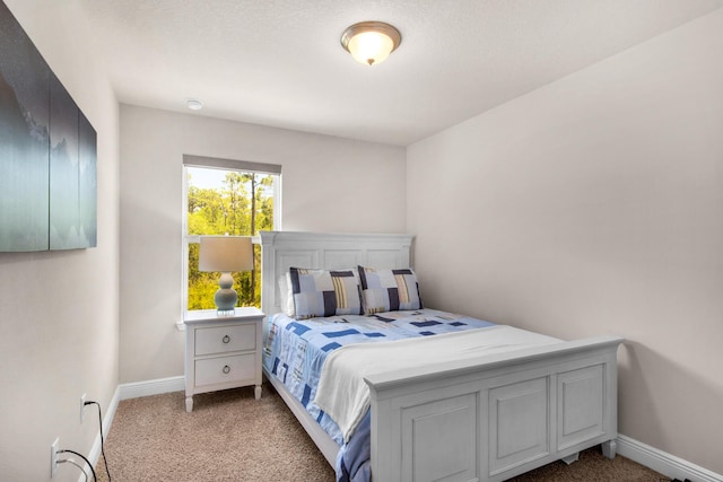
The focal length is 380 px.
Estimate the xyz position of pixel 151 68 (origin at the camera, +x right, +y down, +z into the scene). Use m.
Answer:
(-1.38, -1.14, 2.48)

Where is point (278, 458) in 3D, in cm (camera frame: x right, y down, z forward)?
(-48, 126, 218)

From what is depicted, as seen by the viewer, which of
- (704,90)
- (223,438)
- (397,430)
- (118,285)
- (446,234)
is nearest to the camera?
(397,430)

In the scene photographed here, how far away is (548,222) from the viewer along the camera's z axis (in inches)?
107

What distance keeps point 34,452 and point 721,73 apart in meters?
3.31

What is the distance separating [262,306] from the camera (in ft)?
11.3

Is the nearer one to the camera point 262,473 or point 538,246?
point 262,473

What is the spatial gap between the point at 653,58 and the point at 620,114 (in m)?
0.32

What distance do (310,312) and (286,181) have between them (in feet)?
4.44

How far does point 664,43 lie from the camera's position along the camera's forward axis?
209 cm

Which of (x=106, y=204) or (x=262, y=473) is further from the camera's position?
(x=106, y=204)

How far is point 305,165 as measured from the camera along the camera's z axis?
377 centimetres

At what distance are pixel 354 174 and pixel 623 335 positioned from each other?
8.98 feet

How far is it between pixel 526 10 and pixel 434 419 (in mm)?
2001

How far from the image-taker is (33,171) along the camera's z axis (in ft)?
3.74

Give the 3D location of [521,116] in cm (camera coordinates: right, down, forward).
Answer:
(125, -97, 294)

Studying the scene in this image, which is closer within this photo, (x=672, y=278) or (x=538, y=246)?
(x=672, y=278)

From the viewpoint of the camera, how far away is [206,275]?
11.2 ft

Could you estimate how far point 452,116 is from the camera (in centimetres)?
339

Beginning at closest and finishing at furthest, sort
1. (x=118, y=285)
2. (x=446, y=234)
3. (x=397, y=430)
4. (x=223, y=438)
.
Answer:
(x=397, y=430)
(x=223, y=438)
(x=118, y=285)
(x=446, y=234)

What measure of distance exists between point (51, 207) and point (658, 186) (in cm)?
286

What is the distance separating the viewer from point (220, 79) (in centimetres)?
264

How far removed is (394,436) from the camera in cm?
151
